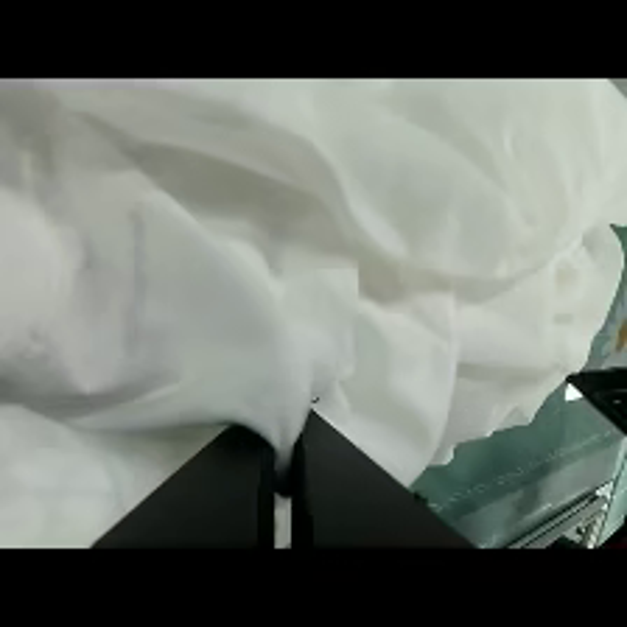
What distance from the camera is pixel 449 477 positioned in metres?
0.43

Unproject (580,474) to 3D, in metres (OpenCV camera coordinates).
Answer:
(0.282, 0.147, 0.656)

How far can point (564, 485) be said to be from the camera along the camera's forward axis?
624 millimetres

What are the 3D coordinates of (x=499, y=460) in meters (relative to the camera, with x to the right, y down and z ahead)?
(0.152, 0.100, 0.491)

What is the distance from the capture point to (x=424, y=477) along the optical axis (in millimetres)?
408

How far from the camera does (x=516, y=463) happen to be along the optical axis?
518mm

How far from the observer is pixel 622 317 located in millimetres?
612

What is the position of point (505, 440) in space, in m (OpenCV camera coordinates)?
(0.155, 0.085, 0.488)

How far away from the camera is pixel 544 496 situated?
589mm

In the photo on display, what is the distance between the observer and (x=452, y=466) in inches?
17.09

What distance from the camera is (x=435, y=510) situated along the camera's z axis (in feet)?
1.42

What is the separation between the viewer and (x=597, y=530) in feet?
2.48
